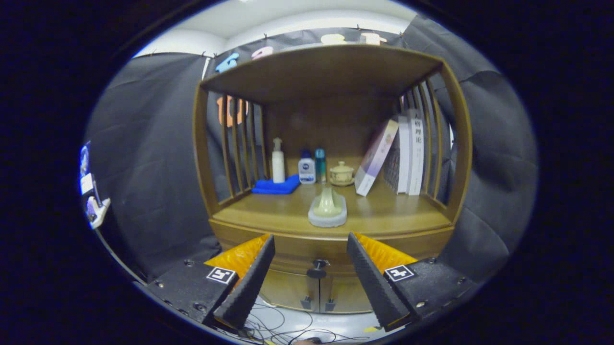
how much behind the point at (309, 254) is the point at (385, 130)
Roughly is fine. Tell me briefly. The point at (385, 130) is 101 mm farther back.
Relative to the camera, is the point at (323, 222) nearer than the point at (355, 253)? no
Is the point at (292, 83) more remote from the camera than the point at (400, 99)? no
